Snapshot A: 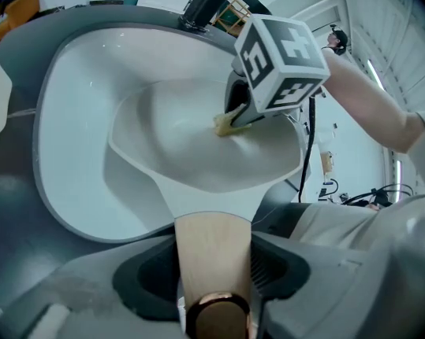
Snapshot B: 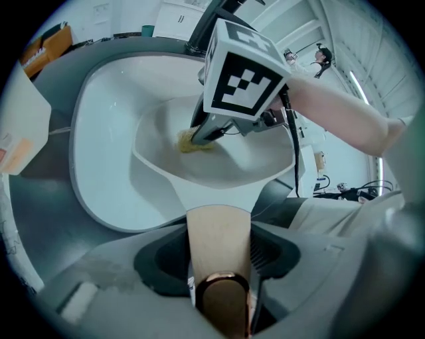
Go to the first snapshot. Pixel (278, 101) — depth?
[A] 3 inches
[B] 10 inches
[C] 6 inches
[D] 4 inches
D
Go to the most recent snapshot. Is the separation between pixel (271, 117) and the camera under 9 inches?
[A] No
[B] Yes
B
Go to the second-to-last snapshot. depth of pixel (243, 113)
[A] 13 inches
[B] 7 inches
B
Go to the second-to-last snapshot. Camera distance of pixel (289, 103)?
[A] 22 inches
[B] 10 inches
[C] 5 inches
C
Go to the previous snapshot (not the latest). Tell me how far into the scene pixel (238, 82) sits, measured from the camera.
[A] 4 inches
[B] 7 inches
B
